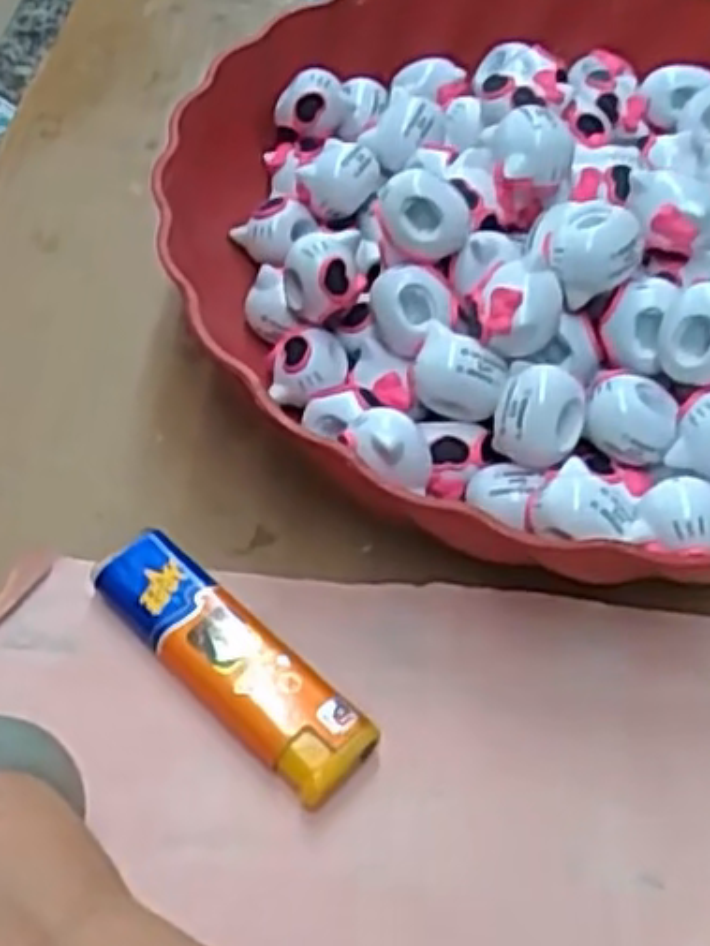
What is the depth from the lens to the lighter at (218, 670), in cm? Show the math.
Edge pixels: (115, 552), (349, 778)
Real span parallel to the image plane: about 7.8 cm
Span in pixels = sqrt((349 - 115)^2 + (778 - 552)^2) = 325 px
Focal length: about 1190 px
Distance = focal length * real span / span in pixels = 1190 * 7.8 / 325 = 28.6 cm
